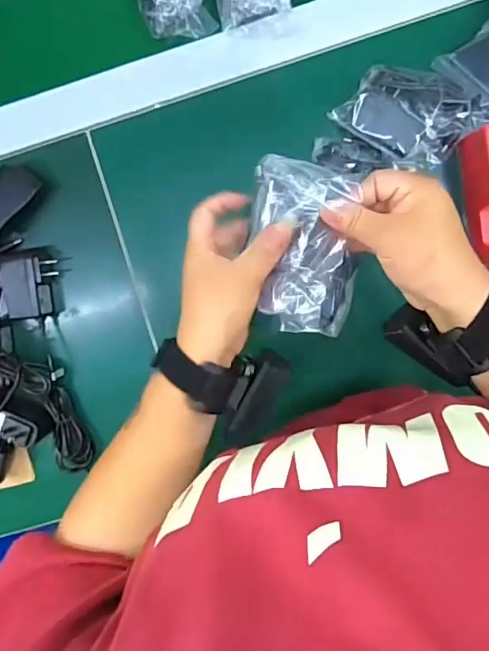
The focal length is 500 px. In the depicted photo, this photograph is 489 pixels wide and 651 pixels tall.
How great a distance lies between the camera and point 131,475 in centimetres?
35.5

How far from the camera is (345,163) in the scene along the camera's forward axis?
477mm

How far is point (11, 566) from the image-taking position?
347 millimetres

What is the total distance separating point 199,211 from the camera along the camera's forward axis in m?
0.37

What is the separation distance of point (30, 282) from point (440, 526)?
18.03 inches

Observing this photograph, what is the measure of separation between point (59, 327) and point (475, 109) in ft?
1.64

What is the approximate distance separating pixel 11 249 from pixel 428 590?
512 mm

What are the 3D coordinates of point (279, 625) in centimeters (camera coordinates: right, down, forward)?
(1.5, 11.6, 20.8)

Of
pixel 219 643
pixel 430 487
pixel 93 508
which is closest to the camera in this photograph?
pixel 219 643

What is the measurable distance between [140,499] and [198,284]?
0.492 feet

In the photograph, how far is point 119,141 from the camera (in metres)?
0.54

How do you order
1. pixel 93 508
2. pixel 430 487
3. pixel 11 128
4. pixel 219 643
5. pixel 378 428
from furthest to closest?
pixel 11 128, pixel 93 508, pixel 378 428, pixel 430 487, pixel 219 643

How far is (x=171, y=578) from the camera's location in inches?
9.60

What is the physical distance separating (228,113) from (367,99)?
0.571 feet

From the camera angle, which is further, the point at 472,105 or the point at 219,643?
the point at 472,105

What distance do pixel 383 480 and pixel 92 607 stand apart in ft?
0.52

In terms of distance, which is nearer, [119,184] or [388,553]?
[388,553]

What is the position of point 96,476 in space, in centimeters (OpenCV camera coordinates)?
(-10.2, 10.3, 36.7)

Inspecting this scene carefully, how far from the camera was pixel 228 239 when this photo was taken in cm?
38.8

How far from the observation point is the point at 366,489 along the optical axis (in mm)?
249

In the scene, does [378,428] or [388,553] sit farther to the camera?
[378,428]

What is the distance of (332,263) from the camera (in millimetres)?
336

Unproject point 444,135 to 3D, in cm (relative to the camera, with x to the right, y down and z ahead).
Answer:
(19.8, -18.9, 46.5)
